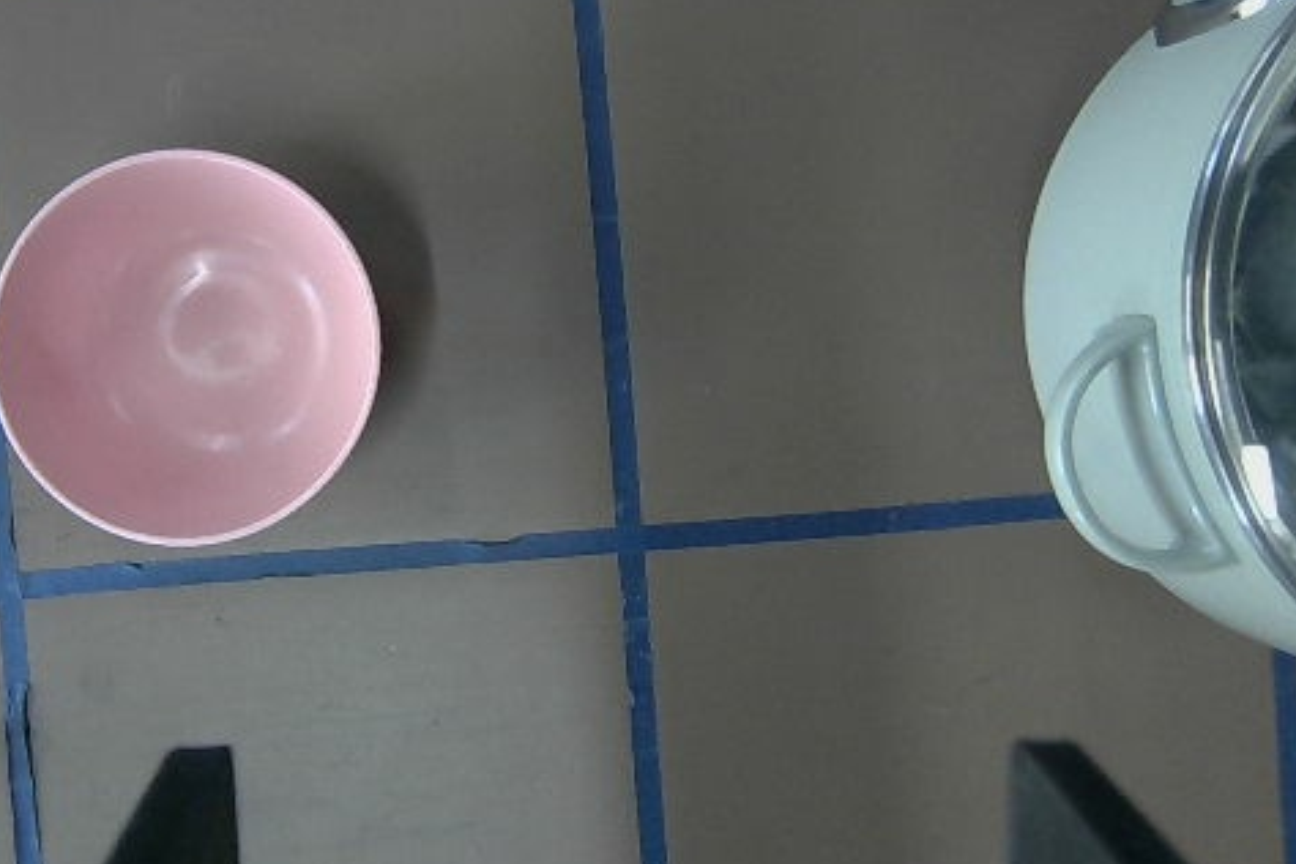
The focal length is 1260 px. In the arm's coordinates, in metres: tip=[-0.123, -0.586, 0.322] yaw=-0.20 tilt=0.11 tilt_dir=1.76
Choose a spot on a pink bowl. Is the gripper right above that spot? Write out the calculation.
Pink bowl: at (184, 334)
Going straight down, the gripper lands at: (586, 469)
Error right in the picture ≈ -0.151 m
Error up in the picture ≈ 0.052 m
Picture right, in the arm's axes = (cos(yaw), sin(yaw)) = (cos(-0.20), sin(-0.20)) = (0.980, -0.199)
Picture up, in the arm's axes = (-sin(yaw), cos(yaw)) = (0.199, 0.980)
Move = error right × picture right + error up × picture up = -0.151 × (0.980, -0.199) + 0.052 × (0.199, 0.980) = (-0.138, 0.081) m
Target = tip + move = (-0.123, -0.586) + (-0.138, 0.081) = (-0.261, -0.505) m
Length of the move = √((-0.138)² + 0.081²) = 0.160 m
Lined up (within 0.02 m)? 0.160 ≥ 0.02, so no
